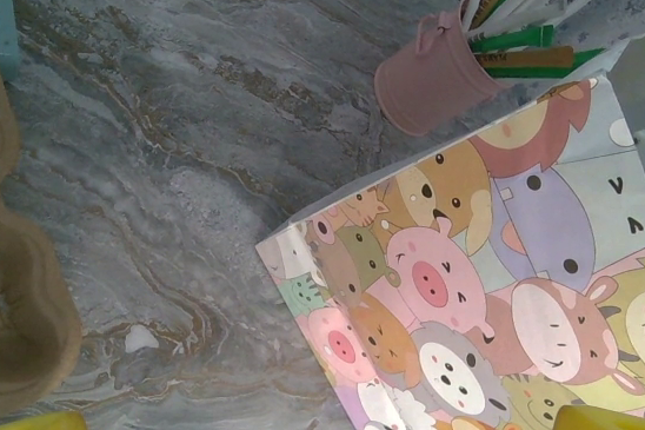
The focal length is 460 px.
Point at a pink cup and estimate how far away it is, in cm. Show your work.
Position in the image: (434, 78)
Endpoints: (416, 39), (457, 114)
Apparent span = √((457 − 416)² + (114 − 39)²) = 85 px
Physical span ≈ 8.5 cm
Distance = focal length × physical span ÷ apparent span = 460 × 8.5 ÷ 85 = 46.0 cm
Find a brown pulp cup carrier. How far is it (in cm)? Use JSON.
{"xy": [5, 333], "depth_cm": 26.1}
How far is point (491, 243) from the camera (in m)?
0.211
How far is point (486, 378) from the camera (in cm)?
24.8
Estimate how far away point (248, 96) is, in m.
0.401
